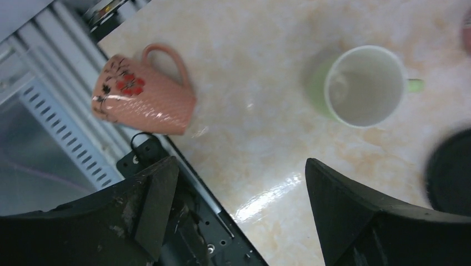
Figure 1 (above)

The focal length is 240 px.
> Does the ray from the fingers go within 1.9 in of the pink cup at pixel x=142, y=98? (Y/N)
N
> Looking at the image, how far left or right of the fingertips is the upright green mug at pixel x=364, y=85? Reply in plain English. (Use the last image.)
Best guess: 6.4 in to the right.
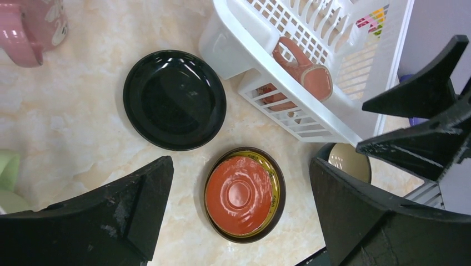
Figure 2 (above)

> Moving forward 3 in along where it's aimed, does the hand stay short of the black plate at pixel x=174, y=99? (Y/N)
Y
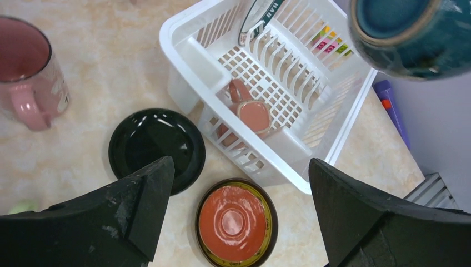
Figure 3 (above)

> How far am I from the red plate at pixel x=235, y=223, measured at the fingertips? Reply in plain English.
approx 11.0 in
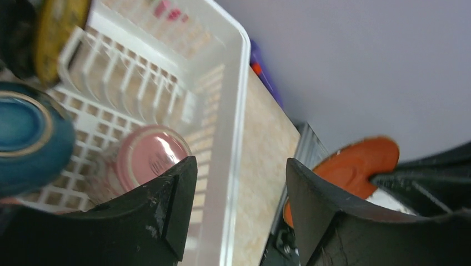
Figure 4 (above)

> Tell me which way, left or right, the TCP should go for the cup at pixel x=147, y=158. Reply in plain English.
Left, no doubt.
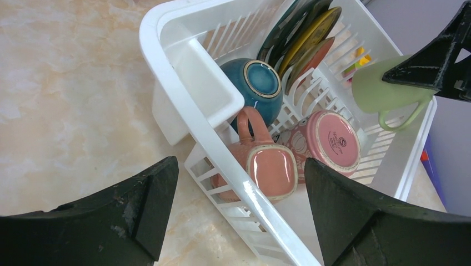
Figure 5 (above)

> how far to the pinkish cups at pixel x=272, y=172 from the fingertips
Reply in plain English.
2.9 in, roughly.
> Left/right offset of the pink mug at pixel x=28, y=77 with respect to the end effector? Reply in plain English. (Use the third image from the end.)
9.0 in to the left.
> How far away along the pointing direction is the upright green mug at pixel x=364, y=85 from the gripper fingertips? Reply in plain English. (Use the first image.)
Around 6.5 in forward.
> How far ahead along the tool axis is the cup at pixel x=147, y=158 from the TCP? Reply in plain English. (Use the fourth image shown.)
Roughly 2.1 in.
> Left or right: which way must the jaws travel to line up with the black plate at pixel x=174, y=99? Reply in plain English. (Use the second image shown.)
Looks like left.
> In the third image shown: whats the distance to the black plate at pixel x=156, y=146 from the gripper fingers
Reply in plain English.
About 11.1 in from the black plate at pixel x=156, y=146.
